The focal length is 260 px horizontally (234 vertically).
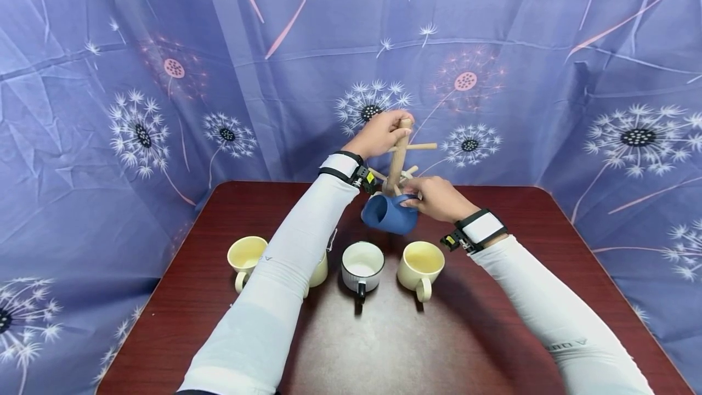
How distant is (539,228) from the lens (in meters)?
0.659

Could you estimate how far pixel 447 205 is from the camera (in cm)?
43.7

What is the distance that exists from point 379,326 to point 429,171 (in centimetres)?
46.5

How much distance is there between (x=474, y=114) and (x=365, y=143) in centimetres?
31.9

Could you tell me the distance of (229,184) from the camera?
80.4 cm

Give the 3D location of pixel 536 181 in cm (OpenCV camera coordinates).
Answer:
(54.5, -5.1, 75.6)

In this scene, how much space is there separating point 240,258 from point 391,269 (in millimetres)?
323

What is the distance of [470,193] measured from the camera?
80.7 centimetres

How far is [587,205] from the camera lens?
0.638 metres

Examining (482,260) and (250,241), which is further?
(250,241)

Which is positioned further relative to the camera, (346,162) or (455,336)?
(455,336)

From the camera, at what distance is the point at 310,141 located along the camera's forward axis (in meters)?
0.669

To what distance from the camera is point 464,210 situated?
16.82 inches

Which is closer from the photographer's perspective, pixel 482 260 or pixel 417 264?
pixel 482 260

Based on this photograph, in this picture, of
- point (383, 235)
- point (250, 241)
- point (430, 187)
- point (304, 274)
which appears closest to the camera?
point (304, 274)

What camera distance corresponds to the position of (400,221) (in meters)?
0.542

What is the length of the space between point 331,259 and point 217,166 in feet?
1.476

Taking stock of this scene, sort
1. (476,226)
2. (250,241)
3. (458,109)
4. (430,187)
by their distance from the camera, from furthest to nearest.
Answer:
(458,109)
(250,241)
(430,187)
(476,226)

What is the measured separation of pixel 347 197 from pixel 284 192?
17.53 inches

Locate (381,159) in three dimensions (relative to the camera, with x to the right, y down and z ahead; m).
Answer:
(0.093, -0.114, 0.722)

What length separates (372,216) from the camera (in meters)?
0.577

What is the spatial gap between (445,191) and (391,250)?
0.251 metres

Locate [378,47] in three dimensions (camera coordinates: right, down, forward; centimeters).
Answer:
(5.6, -30.6, 48.1)
